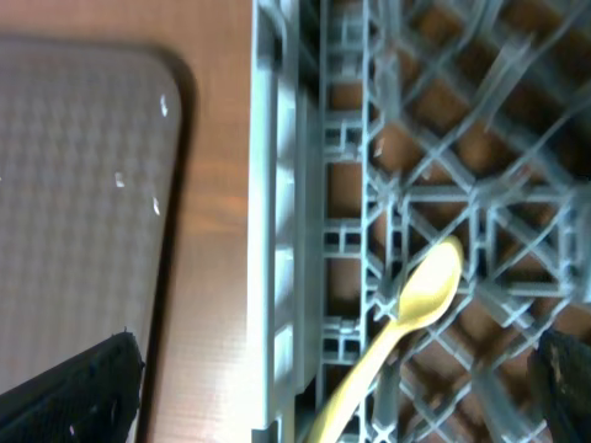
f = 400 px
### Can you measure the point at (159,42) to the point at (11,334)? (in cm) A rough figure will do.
26

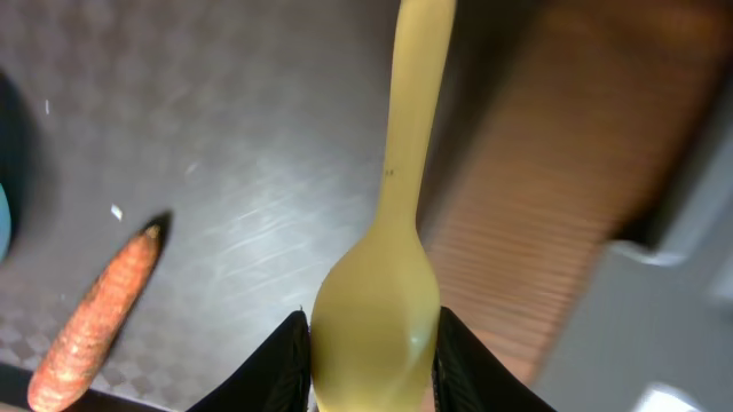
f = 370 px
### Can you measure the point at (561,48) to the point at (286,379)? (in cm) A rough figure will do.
17

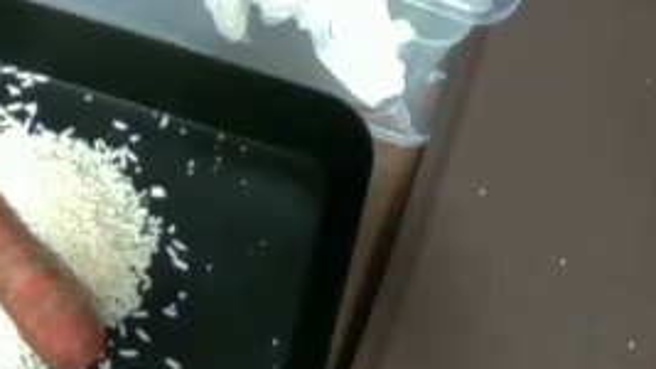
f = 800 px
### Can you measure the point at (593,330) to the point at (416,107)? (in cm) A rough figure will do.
13

